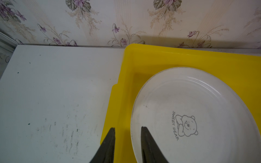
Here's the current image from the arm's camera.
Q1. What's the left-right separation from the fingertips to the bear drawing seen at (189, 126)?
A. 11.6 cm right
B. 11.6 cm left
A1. A

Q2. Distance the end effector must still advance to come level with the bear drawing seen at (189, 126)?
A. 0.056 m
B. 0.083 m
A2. A

